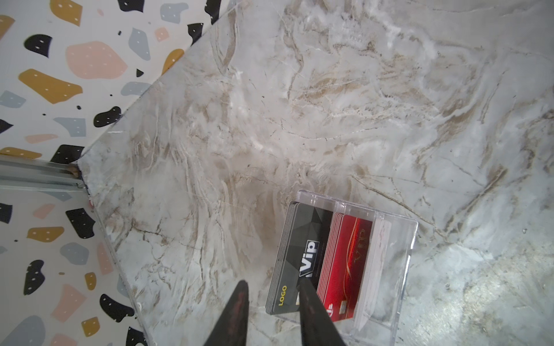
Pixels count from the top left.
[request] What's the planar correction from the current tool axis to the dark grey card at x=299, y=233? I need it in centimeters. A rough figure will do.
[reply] Move the gripper 2cm right and 2cm down.
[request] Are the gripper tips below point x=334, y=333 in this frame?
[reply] No.
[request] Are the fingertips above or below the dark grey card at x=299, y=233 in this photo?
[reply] In the photo, the fingertips are below the dark grey card at x=299, y=233.
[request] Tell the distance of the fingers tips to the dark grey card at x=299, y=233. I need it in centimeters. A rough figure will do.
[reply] The gap is 7cm.
